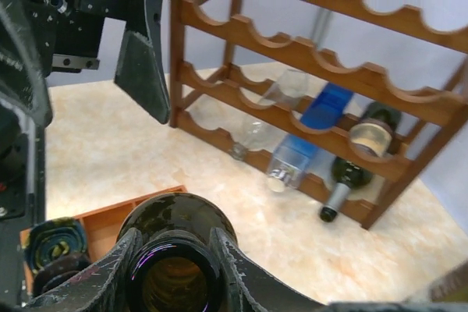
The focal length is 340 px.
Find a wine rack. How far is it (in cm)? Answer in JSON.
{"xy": [443, 107], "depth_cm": 39.5}
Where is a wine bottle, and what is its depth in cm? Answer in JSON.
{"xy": [372, 132], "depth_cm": 60.9}
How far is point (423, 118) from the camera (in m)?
0.415
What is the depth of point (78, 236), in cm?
49.2
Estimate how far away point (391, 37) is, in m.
0.690
